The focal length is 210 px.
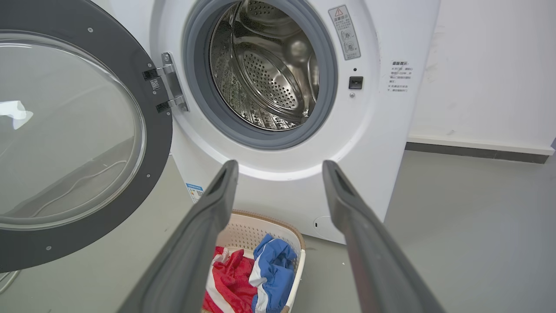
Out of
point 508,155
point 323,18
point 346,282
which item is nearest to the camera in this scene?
point 323,18

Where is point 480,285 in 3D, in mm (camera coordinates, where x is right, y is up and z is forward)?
(510, -323, 502)

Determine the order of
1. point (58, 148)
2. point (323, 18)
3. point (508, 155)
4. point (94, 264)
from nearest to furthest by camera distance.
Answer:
point (323, 18)
point (58, 148)
point (94, 264)
point (508, 155)

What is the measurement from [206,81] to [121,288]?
2.015 feet

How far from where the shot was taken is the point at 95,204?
43.2cm

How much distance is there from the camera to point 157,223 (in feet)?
2.55

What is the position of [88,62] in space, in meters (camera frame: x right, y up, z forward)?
(-0.334, 0.166, 0.375)

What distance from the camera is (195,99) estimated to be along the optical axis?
1.718 feet

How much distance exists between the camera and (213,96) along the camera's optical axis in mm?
549

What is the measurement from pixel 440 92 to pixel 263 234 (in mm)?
837

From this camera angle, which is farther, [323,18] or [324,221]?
[324,221]

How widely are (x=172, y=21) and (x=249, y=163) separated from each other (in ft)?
1.16

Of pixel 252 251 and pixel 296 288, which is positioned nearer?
pixel 296 288

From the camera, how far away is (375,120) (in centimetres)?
37.3

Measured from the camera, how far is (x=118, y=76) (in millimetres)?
406

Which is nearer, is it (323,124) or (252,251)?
(323,124)

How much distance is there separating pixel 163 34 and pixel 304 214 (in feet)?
1.78

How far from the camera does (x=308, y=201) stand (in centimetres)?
55.1

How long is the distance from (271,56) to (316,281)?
72.3 centimetres

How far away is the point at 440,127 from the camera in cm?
87.5

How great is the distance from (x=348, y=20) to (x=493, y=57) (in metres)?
0.75

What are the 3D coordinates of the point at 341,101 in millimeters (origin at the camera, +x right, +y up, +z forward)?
(122, 100, 397)

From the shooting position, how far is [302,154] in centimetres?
49.6
